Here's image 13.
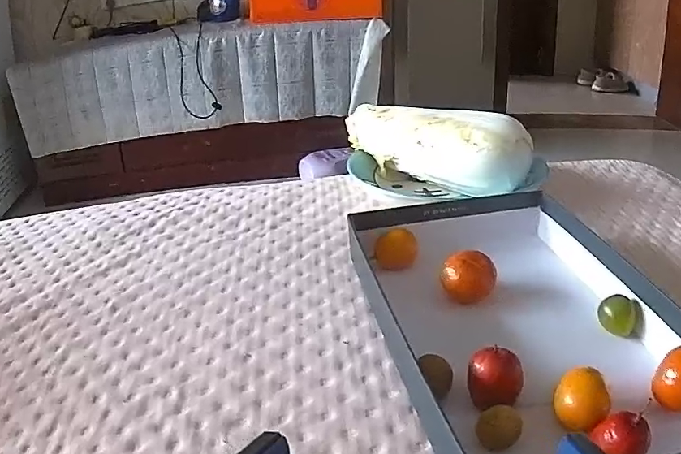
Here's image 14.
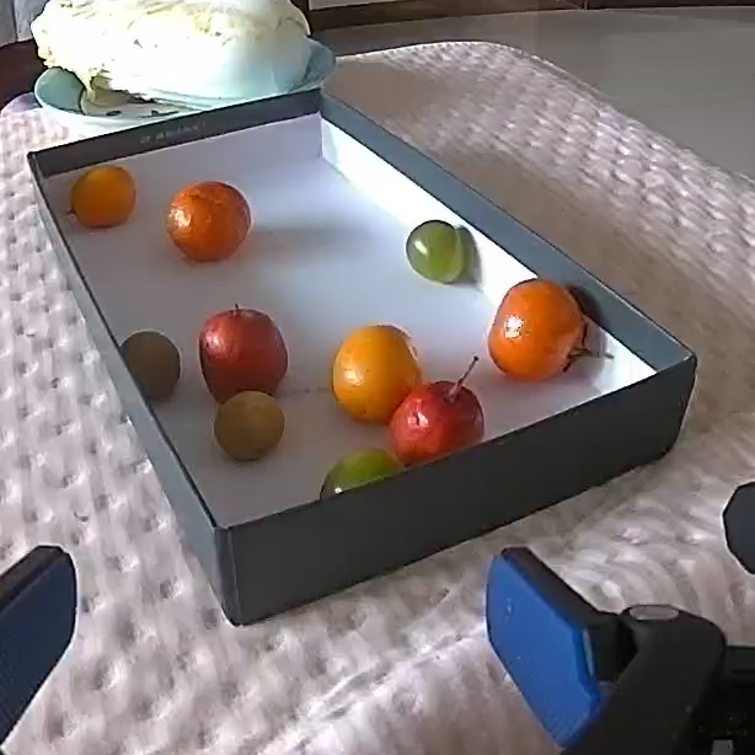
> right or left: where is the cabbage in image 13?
Right.
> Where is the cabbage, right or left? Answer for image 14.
Left.
